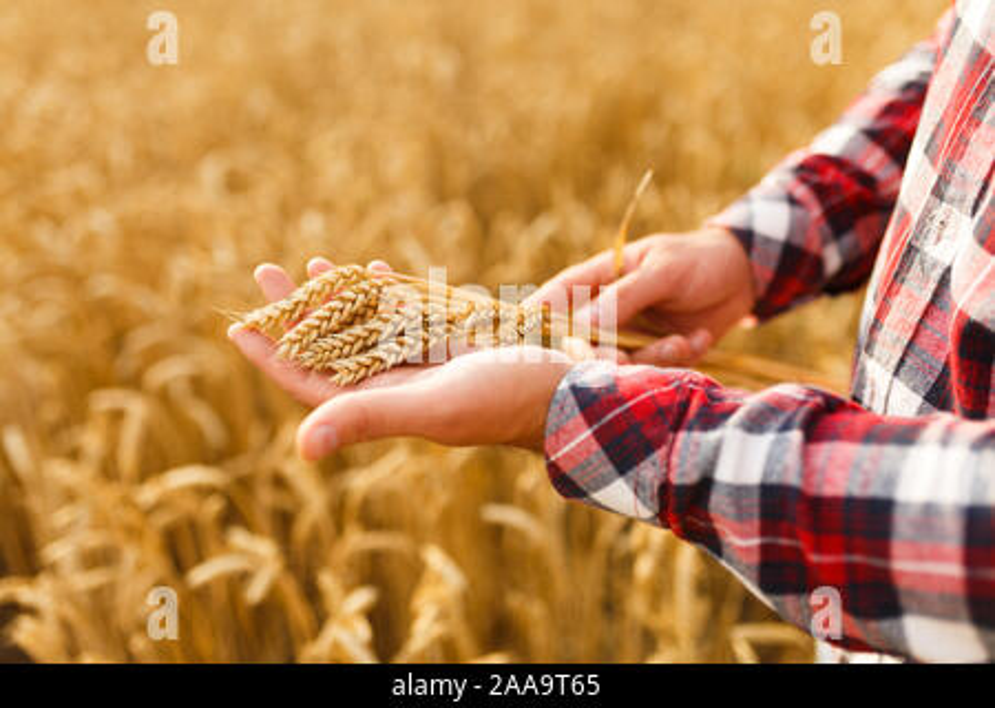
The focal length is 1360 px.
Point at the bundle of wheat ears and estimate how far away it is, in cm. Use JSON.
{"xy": [436, 328], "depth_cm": 81.6}
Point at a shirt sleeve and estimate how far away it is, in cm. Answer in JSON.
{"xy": [834, 191], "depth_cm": 95.6}
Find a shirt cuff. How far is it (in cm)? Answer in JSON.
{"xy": [602, 441], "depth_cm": 71.9}
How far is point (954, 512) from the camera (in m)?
0.625
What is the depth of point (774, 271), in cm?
97.5
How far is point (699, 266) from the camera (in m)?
0.971
